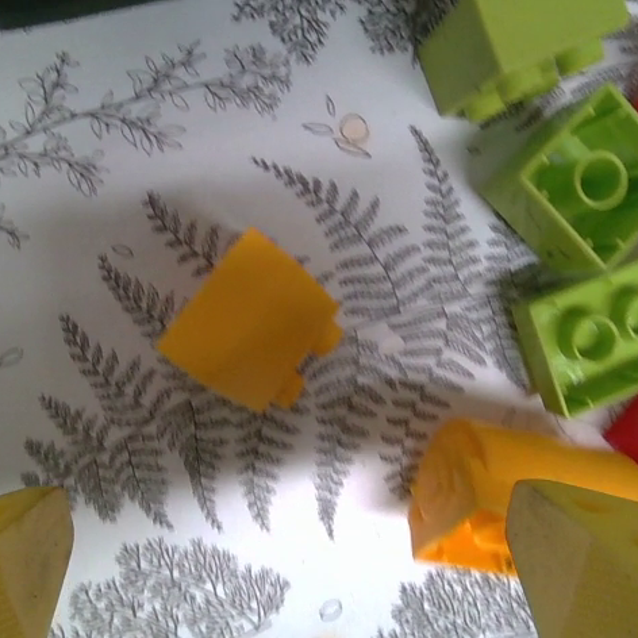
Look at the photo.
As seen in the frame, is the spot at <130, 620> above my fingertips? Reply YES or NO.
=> NO.
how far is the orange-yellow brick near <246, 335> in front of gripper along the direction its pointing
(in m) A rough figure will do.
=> Around 0.03 m to go.
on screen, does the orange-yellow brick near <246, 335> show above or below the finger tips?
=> In the shot, the orange-yellow brick near <246, 335> is above the finger tips.
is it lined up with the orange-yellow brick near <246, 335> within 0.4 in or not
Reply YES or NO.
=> NO
